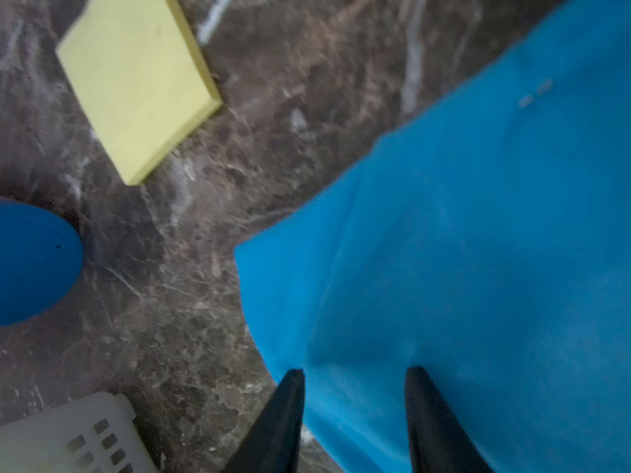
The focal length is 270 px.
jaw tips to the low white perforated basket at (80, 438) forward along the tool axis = 0.03 m
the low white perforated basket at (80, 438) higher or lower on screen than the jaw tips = lower
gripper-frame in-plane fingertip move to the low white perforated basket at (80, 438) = left 0.17 m and down 0.09 m
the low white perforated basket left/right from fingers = left 0.17 m
